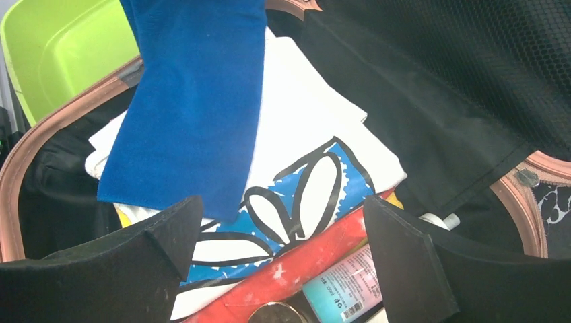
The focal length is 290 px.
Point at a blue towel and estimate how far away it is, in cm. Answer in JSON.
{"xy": [181, 155], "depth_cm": 28.2}
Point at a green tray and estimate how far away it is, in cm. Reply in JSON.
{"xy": [68, 40], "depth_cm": 55.5}
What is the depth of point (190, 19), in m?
0.29
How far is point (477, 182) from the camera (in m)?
0.23
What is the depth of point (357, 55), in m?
0.28
